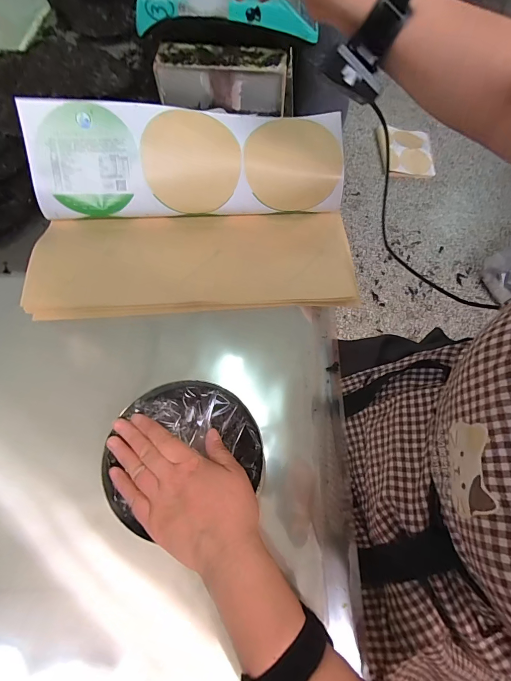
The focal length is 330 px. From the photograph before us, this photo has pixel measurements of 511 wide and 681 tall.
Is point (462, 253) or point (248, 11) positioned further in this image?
point (462, 253)

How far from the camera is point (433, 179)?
149.6cm

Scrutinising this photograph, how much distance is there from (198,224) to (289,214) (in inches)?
6.09

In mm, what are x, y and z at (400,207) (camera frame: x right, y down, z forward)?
(639, -588, 1444)

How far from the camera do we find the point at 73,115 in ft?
1.601

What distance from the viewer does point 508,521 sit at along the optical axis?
20.0 centimetres

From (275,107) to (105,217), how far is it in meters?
0.426

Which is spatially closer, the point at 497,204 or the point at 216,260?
the point at 216,260

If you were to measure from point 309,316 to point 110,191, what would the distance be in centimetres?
37.0

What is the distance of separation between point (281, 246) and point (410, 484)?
0.378m

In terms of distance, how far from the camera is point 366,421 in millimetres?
419

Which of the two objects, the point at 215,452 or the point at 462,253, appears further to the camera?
the point at 462,253

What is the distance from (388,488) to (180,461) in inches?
8.45

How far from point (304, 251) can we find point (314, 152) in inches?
6.19

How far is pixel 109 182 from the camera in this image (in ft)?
1.692

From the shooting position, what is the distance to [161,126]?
0.497 meters

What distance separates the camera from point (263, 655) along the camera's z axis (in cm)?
23.3

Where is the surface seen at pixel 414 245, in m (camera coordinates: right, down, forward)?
(0.656, -0.393, 1.347)

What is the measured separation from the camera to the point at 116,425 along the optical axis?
1.174 feet

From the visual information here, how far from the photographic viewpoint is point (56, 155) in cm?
50.0

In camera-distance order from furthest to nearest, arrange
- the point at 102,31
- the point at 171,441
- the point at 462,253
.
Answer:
the point at 462,253
the point at 102,31
the point at 171,441

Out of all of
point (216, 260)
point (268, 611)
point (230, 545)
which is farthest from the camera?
point (216, 260)

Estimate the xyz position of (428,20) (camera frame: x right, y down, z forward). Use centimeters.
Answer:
(16.5, -30.5, 31.2)
